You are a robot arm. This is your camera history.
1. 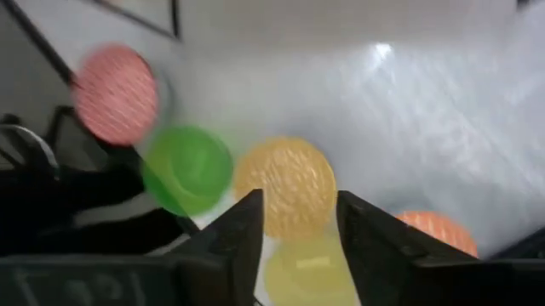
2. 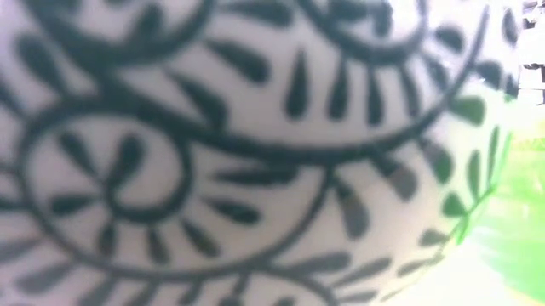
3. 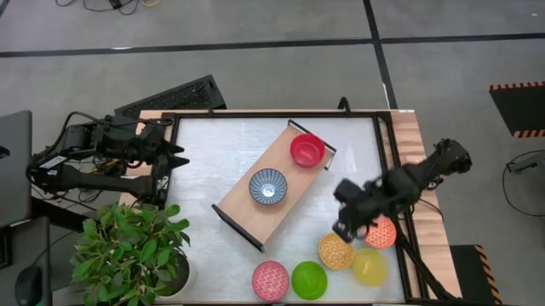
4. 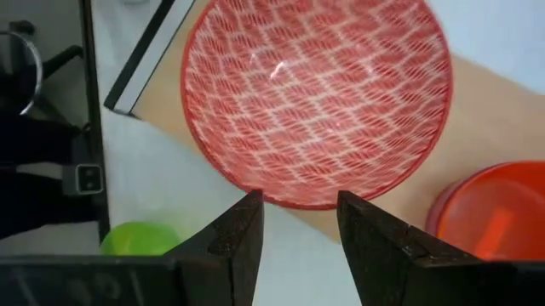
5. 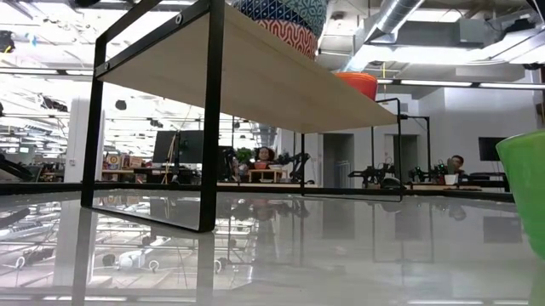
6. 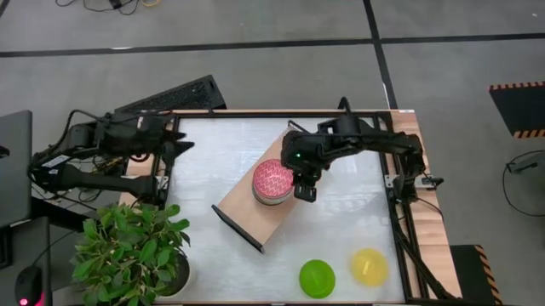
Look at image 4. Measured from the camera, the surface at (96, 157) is 43.3 cm away.
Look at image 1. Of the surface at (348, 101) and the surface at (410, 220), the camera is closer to the surface at (410, 220).
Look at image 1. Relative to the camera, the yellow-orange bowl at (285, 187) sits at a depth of 31.4 cm.
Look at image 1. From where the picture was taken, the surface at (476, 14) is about 30.3 cm away.
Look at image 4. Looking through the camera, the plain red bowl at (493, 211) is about 21.8 cm away.
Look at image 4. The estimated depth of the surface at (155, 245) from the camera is 41.9 cm.
